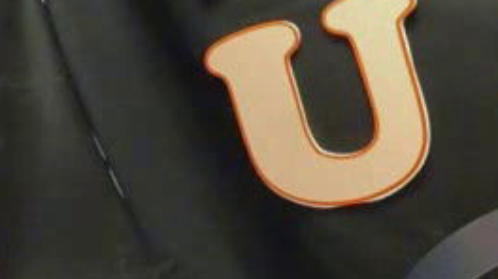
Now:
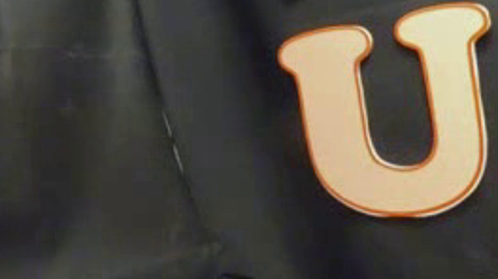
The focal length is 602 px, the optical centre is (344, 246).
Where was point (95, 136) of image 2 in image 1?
[29, 164]
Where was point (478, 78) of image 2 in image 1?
[410, 55]
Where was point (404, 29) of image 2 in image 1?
[331, 16]
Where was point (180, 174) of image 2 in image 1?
[118, 195]
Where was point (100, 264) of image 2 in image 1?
out of view
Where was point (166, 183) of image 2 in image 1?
[106, 206]
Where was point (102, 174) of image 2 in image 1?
[42, 201]
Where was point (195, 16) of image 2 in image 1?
[112, 33]
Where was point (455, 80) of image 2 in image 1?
[388, 60]
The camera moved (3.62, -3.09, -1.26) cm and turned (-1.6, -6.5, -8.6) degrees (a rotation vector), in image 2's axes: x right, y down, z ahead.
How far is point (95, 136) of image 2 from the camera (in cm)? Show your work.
Match in image 1: (29, 164)
Lens distortion: too large to triangulate
Depth by eye: about 87.0 cm
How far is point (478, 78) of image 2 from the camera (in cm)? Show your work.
Match in image 1: (410, 55)
Lens distortion: too large to triangulate
Depth by eye: about 72.6 cm
